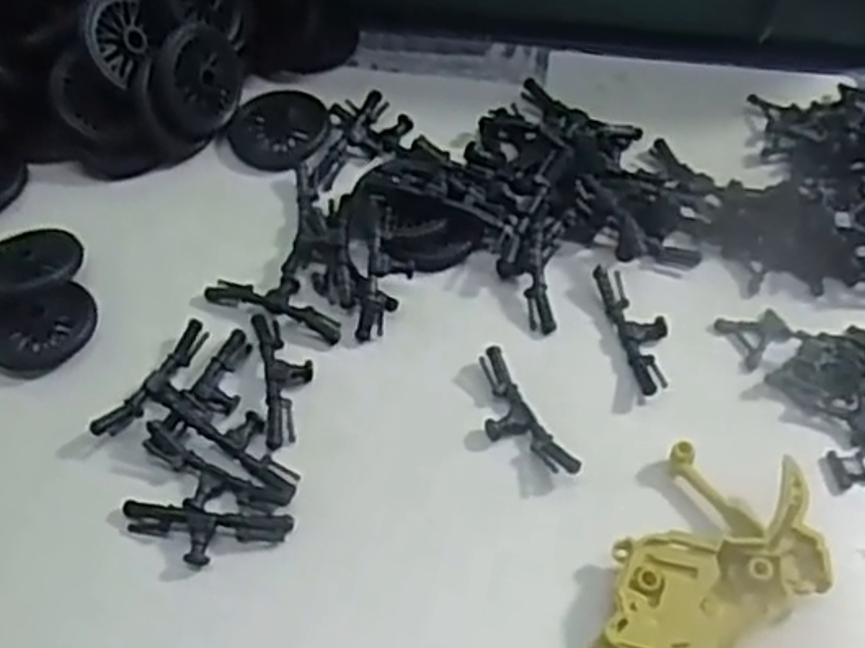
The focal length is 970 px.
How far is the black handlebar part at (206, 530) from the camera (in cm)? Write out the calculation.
Edge pixels: (122, 512), (292, 529)
Real span ≈ 4.9 cm
Span in pixels = √((292 - 122)² + (529 - 512)²) = 171 px
Depth = focal length · real span / span in pixels = 970 · 4.9 / 171 = 27.8 cm
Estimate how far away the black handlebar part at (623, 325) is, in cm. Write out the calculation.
Edge pixels: (598, 265), (656, 393)
Real span ≈ 4.6 cm
Span in pixels = √((656 - 598)² + (393 - 265)²) = 141 px
Depth = focal length · real span / span in pixels = 970 · 4.6 / 141 = 31.6 cm
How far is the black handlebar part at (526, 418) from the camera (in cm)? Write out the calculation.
Edge pixels: (485, 349), (574, 474)
Real span ≈ 4.7 cm
Span in pixels = √((574 - 485)² + (474 - 349)²) = 153 px
Depth = focal length · real span / span in pixels = 970 · 4.7 / 153 = 29.8 cm
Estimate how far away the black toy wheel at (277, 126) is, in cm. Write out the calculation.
Edge pixels: (225, 131), (329, 131)
Real span ≈ 3.9 cm
Span in pixels = 329 - 225 = 104 px
Depth = focal length · real span / span in pixels = 970 · 3.9 / 104 = 36.4 cm
